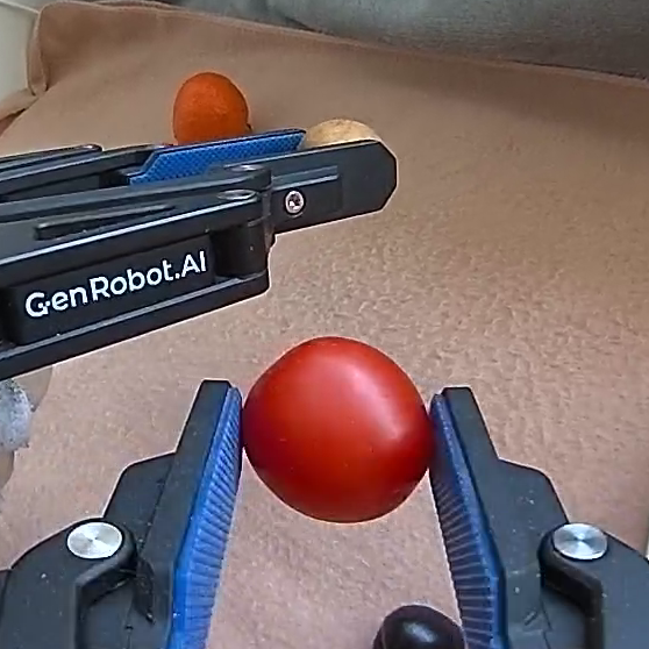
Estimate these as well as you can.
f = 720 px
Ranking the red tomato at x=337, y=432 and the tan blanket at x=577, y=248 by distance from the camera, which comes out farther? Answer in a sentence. It would be the tan blanket.
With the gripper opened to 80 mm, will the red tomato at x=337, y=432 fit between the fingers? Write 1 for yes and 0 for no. 1
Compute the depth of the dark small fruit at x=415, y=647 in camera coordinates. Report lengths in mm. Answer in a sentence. It's about 157 mm away.
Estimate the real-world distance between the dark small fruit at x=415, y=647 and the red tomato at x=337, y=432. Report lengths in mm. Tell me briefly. Somewhere around 87 mm.
